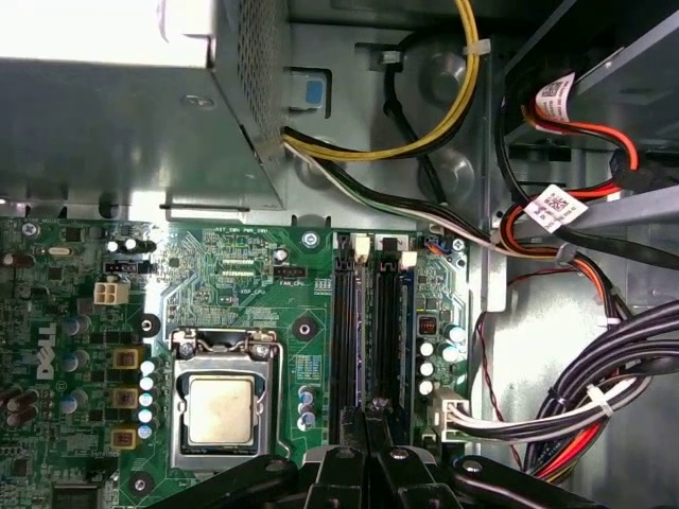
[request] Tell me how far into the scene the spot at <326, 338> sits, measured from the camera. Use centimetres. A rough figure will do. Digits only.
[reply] 20
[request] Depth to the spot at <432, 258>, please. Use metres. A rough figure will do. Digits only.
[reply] 0.21
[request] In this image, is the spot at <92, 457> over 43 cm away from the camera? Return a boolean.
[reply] false
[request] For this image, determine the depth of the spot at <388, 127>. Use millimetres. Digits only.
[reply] 220
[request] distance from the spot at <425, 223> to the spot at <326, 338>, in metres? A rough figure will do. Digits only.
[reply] 0.08
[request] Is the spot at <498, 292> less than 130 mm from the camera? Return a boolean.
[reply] false
